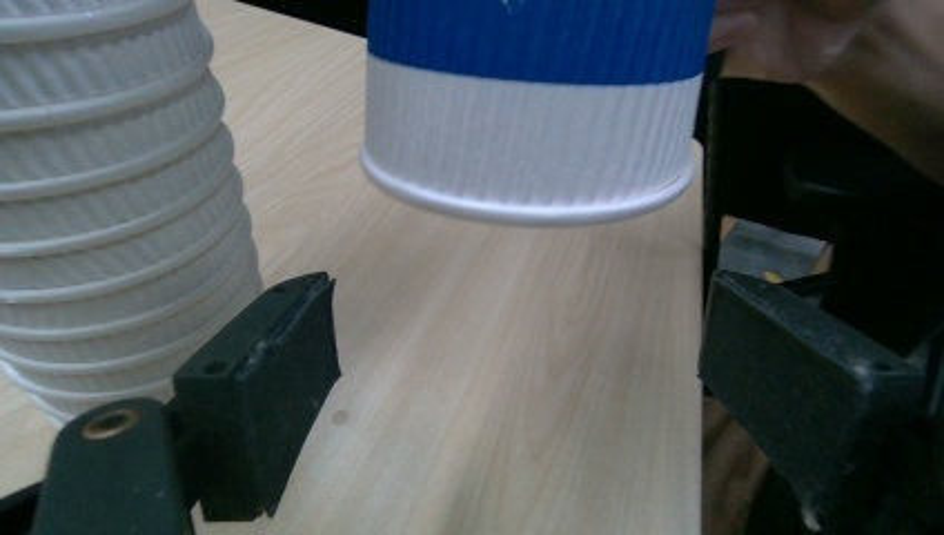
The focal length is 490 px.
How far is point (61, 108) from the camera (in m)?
0.092
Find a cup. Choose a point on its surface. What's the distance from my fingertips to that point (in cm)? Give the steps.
Where the fingertips would meet: at (513, 299), depth ≈ 11.4 cm
Cup: at (533, 94), depth ≈ 8.2 cm
Forward = object depth - fingertip depth = 8.2 - 11.4 = -3.2 cm
Right of the fingertips ≈ 0.1 cm
Down from the fingertips ≈ -3.7 cm
Distance = √(forward² + right² + down²) = √((-3.2)² + 0.1² + (-3.7)²) = 4.9 cm
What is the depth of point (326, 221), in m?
0.292
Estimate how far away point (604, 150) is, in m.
0.086
